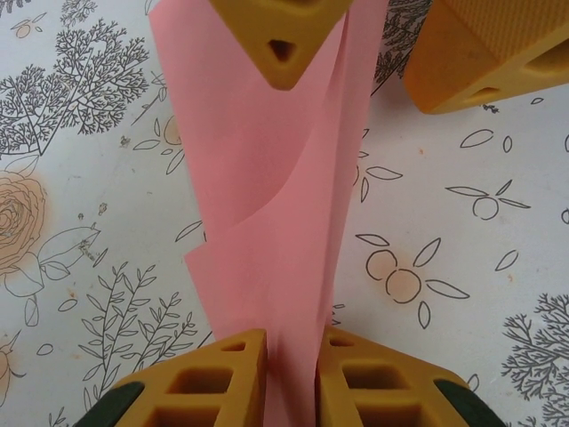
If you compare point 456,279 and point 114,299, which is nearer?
point 456,279

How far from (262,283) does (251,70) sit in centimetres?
7.2

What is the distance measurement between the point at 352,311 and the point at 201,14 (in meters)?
0.120

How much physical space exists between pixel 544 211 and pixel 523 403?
49mm

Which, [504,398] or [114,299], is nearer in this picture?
[504,398]

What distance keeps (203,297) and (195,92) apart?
0.072 meters

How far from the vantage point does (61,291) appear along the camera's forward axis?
120mm

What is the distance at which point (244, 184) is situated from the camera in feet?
0.370

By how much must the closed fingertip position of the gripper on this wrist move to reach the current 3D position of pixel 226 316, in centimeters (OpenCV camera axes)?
(-1.8, -0.5, 1.0)

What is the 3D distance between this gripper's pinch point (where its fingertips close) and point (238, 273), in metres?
0.025

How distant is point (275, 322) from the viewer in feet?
0.304

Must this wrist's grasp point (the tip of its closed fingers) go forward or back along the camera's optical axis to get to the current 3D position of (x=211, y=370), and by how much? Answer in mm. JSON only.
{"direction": "back", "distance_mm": 22}

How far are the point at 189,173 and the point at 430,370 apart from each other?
0.092m

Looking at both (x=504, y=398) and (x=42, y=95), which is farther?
(x=42, y=95)

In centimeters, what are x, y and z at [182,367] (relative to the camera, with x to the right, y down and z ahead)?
(-2.0, 3.1, 7.0)

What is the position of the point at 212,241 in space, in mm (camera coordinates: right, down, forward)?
(-22, 9, 111)

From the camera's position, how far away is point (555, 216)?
92mm

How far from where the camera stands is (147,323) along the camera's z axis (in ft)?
0.362

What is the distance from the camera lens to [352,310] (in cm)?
9.8

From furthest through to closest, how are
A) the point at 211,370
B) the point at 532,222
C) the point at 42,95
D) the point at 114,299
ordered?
1. the point at 42,95
2. the point at 114,299
3. the point at 532,222
4. the point at 211,370

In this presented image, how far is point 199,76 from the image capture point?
127 mm

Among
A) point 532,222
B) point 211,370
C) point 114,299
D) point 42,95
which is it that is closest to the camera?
point 211,370

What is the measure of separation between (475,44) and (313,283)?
0.198ft

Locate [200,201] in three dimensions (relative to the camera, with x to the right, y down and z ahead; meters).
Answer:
(-0.027, -0.004, 0.117)

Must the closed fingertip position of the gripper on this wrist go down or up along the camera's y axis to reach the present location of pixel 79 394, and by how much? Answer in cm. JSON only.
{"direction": "down", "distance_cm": 2.2}

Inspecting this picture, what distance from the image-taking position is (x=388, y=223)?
10.2 cm

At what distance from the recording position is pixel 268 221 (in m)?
0.105
